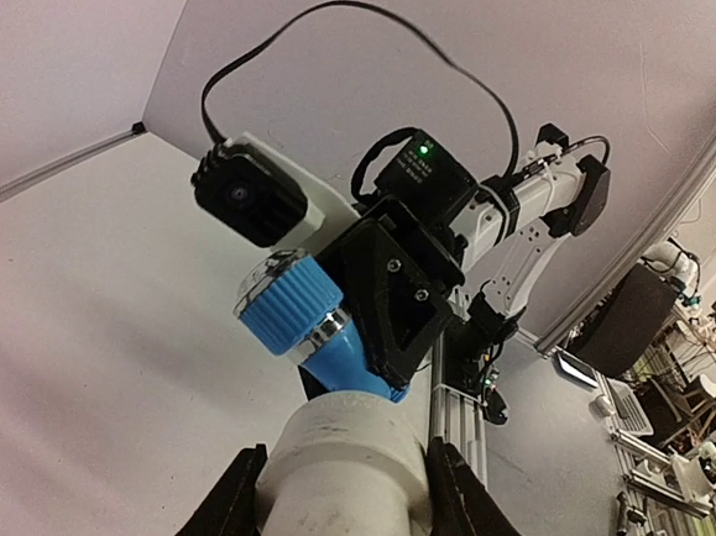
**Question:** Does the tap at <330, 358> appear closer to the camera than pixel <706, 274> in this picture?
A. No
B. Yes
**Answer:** B

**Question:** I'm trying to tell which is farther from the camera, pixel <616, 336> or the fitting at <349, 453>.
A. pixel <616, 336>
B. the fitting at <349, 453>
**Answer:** A

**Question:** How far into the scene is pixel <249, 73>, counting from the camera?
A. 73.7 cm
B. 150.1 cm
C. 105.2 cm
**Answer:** A

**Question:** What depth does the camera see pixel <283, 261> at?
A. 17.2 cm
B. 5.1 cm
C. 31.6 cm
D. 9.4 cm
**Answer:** A

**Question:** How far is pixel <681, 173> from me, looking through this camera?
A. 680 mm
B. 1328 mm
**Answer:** A

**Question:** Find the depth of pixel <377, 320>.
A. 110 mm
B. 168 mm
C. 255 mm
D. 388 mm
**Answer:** B

